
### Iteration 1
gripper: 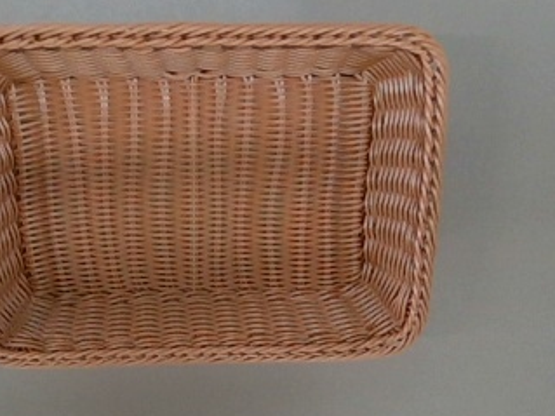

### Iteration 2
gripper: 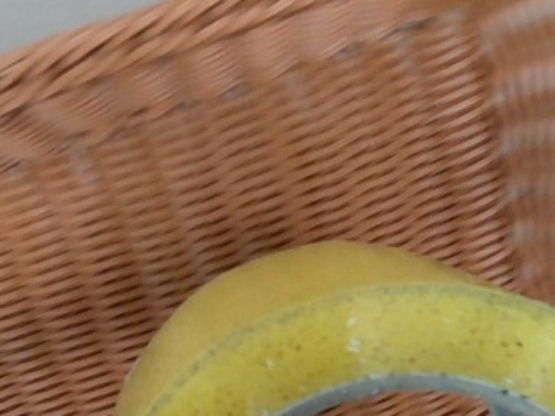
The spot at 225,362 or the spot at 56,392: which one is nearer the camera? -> the spot at 225,362
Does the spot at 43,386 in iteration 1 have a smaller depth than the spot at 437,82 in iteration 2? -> no
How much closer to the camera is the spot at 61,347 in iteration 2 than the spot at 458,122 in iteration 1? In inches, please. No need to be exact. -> 11 inches
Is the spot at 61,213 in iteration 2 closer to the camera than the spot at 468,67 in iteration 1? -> yes
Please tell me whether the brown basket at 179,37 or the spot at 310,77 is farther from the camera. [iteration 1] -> the spot at 310,77
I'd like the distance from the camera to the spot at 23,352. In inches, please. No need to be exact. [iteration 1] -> 19 inches
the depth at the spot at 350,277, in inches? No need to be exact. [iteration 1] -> 22 inches
